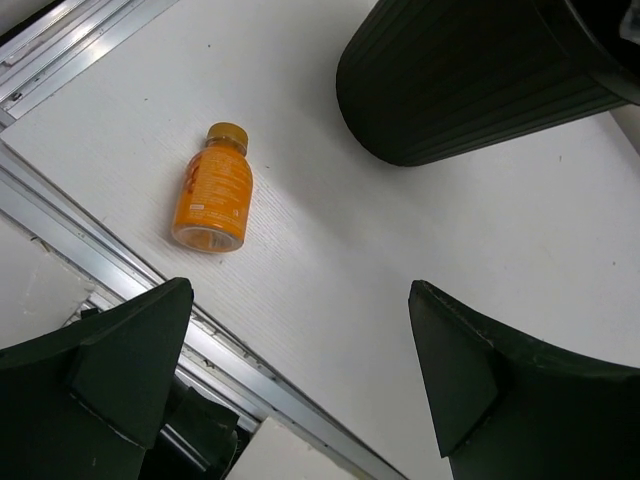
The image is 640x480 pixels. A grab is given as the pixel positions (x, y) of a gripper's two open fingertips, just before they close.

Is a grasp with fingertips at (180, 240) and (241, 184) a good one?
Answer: No

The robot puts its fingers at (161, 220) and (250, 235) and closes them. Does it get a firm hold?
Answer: Yes

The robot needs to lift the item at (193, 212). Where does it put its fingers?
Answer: [[172, 171], [260, 194]]

